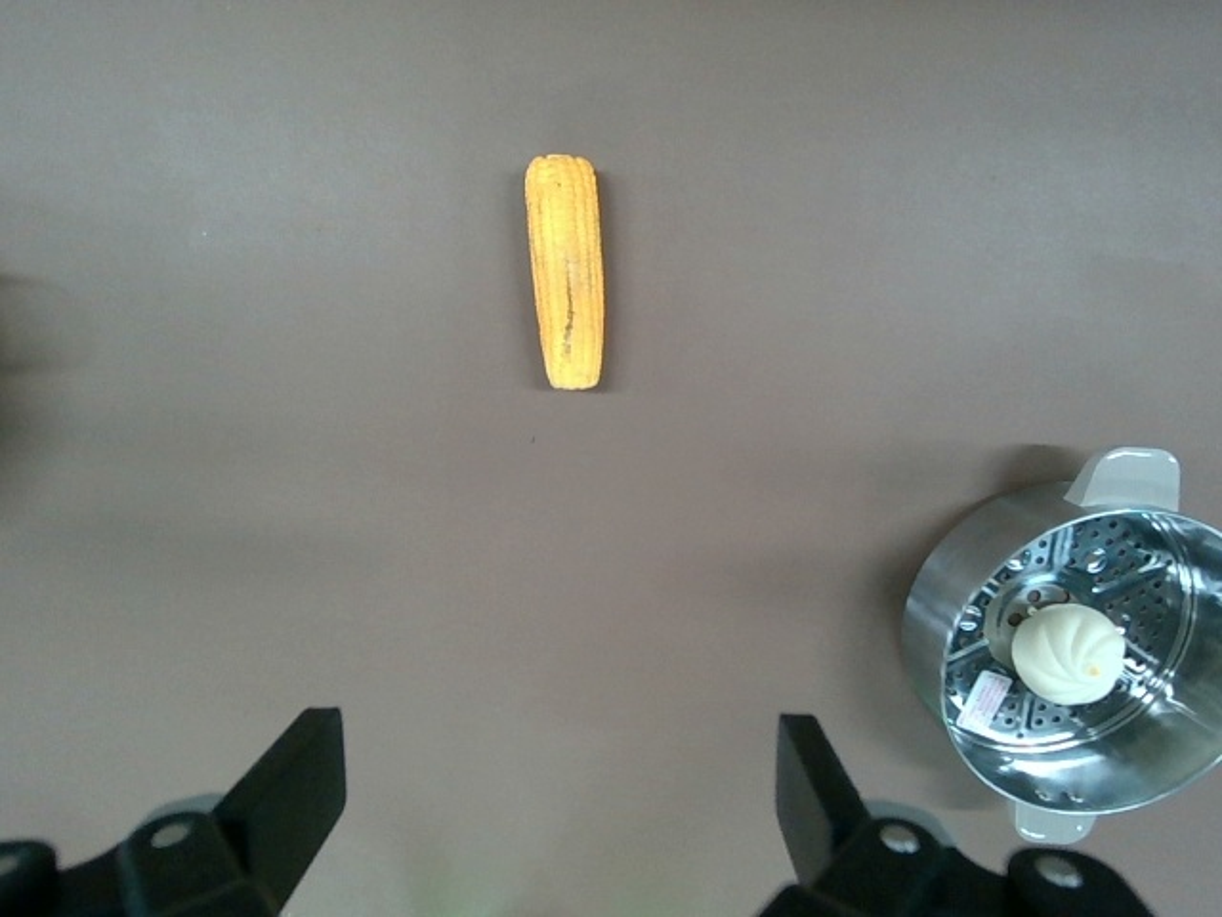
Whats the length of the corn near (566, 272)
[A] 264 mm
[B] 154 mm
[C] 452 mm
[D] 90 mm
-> B
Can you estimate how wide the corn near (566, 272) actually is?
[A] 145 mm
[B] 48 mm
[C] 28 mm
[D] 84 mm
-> B
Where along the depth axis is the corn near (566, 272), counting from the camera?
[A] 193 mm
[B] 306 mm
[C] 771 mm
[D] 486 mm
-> D
